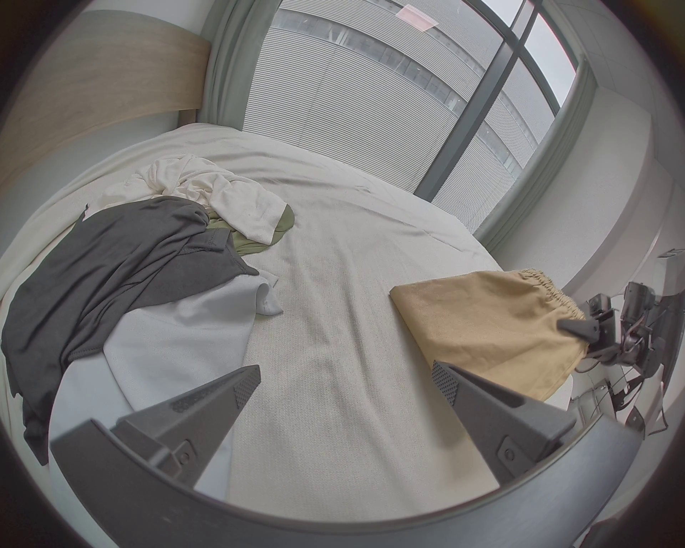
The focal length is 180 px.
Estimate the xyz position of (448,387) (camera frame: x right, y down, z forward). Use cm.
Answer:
(5.2, 5.5, 7.4)

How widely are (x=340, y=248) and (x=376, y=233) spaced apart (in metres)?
0.140

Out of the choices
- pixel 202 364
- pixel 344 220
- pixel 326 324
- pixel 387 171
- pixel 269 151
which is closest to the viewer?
pixel 202 364

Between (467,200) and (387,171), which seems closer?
(387,171)

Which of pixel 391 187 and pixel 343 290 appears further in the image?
pixel 391 187

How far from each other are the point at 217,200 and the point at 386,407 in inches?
14.32

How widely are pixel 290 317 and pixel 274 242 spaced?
0.450 feet

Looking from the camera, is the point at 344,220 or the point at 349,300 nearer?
the point at 349,300

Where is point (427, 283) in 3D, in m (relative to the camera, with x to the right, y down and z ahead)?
(0.138, 0.014, 0.284)

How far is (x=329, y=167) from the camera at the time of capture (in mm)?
767

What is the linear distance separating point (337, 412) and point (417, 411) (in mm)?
102

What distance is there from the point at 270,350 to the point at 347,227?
0.311 meters

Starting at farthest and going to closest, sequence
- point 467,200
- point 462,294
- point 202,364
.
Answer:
point 467,200 → point 462,294 → point 202,364

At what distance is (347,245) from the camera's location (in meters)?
0.358

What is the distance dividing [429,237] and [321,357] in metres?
0.578

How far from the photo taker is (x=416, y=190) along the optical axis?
4.430 feet

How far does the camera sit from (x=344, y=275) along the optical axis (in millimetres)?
297

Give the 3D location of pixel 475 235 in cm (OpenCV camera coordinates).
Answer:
(127.2, -37.3, 151.9)

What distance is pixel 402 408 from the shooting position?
7.07 inches

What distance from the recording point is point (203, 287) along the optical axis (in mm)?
158

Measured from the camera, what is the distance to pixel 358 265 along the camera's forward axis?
0.329 m

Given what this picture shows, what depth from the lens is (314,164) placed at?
2.288 ft

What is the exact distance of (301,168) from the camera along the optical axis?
580 mm
